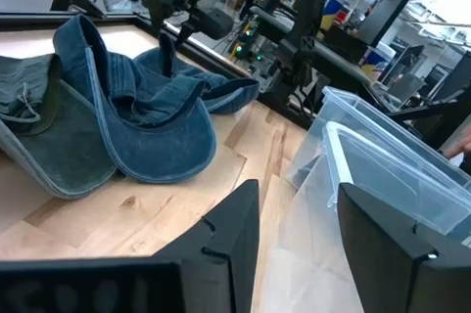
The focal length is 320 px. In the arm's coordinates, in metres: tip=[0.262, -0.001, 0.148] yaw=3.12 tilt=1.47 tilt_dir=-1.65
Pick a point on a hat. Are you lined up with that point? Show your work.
Hat: pixel (20, 106)
Spot straight below the gripper: below the picture
Error right in the picture ≈ -0.137 m
Error up in the picture ≈ 0.082 m
Picture right, in the arm's axes = (cos(yaw), sin(yaw)) = (cos(3.12), sin(3.12)) = (-1.000, 0.022)
Picture up, in the arm's axes = (-sin(yaw), cos(yaw)) = (-0.022, -1.000)
Move = error right × picture right + error up × picture up = -0.137 × (-1.000, 0.022) + 0.082 × (-0.022, -1.000) = (0.135, -0.085) m
Target = tip + move = (0.262, -0.001) + (0.135, -0.085) = (0.397, -0.086) m
Length of the move = √(0.135² + (-0.085)²) = 0.160 m
Lined up (within 0.02 m)? 0.160 ≥ 0.02, so no
